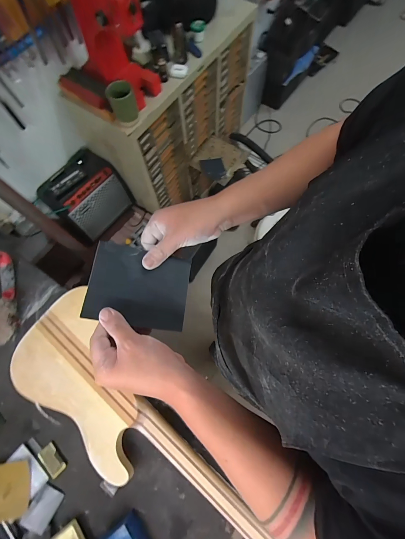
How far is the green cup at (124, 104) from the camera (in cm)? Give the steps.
Edge pixels: (114, 81), (131, 122)
Real size: about 13.8 cm
Size in pixels = sqrt((131 - 114)^2 + (122 - 81)^2) = 44 px
Focal length: about 250 px
Depth = focal length * real size / size in pixels = 250 * 13.8 / 44 = 78.4 cm
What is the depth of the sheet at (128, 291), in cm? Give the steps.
Edge pixels: (89, 278), (186, 298)
Real size: about 14.4 cm
Size in pixels = sqrt((186 - 89)^2 + (298 - 278)^2) = 99 px
Depth = focal length * real size / size in pixels = 250 * 14.4 / 99 = 36.4 cm
